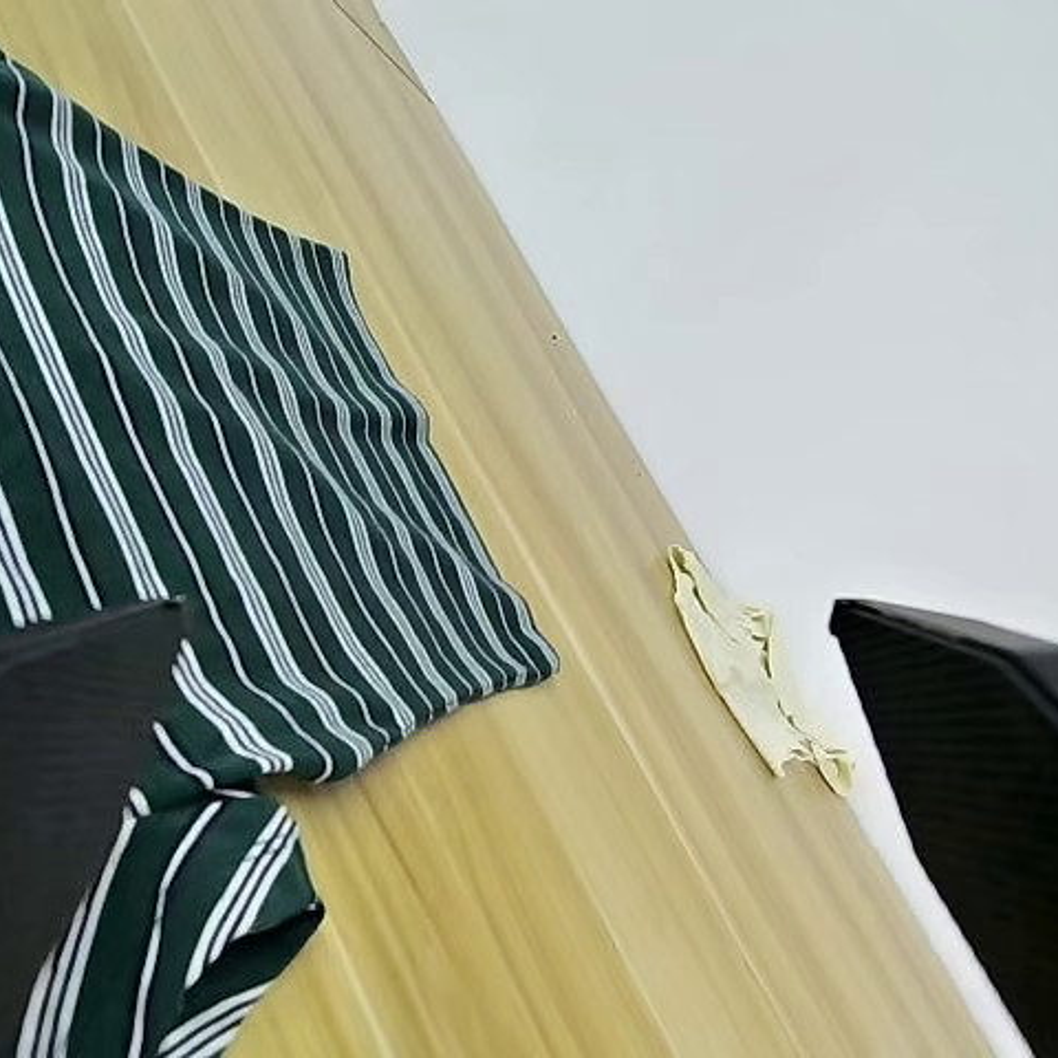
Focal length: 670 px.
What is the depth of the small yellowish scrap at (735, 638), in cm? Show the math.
Physical span ≈ 23.2 cm
Opposite edges: (684, 546), (805, 764)
Span in pixels = √((805 - 684)² + (764 - 546)²) = 249 px
Depth = focal length × physical span / span in pixels = 670 × 23.2 / 249 = 62.4 cm
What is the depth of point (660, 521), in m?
0.702
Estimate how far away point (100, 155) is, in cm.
28.7
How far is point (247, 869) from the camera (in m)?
0.159
